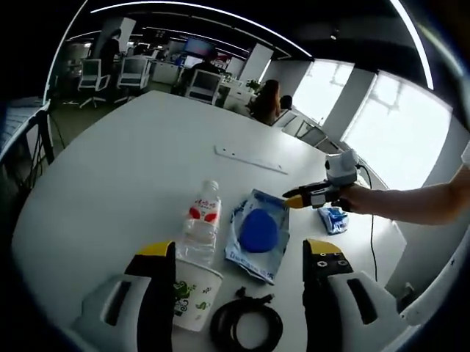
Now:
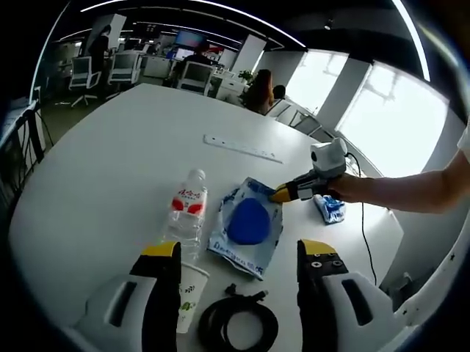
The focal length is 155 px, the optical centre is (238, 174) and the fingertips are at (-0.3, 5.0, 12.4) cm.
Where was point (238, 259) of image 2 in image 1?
[252, 267]
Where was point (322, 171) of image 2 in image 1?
[335, 178]
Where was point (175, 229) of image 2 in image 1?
[191, 236]
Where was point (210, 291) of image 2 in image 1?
[223, 293]
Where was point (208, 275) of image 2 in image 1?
[222, 277]
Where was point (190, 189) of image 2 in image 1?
[206, 199]
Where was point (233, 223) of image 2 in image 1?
[244, 233]
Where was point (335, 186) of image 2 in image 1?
[347, 194]
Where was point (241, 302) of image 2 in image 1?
[249, 304]
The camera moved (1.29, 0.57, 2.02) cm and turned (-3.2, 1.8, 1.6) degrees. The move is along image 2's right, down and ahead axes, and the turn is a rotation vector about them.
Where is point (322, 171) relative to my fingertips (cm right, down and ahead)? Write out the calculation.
Same point in image 1: (335, 178)
Lens distortion: too large to triangulate
Depth by eye ≈ 28.8 cm
Right of the camera ≈ 17.2 cm
Down from the camera ≈ -0.7 cm
Offset = (right, down, depth) − fingertips = (17.2, -0.7, 28.8) − (-0.3, 5.0, 12.4) = (17.5, -5.7, 16.4) cm
Between the fingers? no
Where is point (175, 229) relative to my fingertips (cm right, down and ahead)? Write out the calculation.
Same point in image 1: (191, 236)
Lens distortion: too large to triangulate
Depth by eye ≈ 17.4 cm
Right of the camera ≈ -7.9 cm
Down from the camera ≈ 6.9 cm
Offset = (right, down, depth) − fingertips = (-7.9, 6.9, 17.4) − (-0.3, 5.0, 12.4) = (-7.6, 1.9, 5.0) cm
Between the fingers? no
